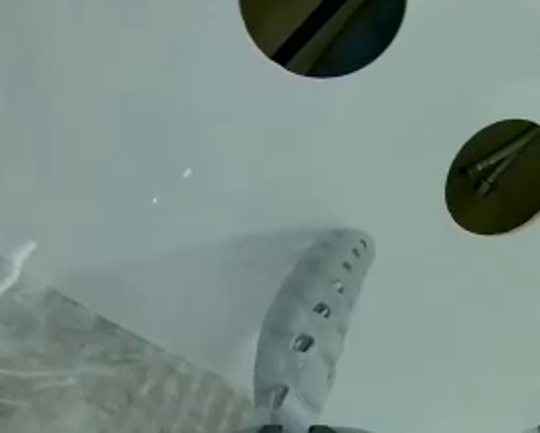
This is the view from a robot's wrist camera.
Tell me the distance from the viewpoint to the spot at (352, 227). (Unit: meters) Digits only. 0.262
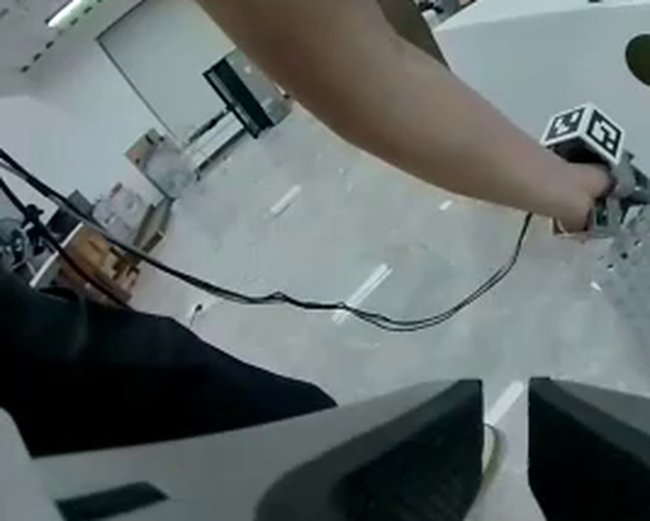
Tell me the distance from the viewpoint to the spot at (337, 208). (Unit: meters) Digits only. 1.869
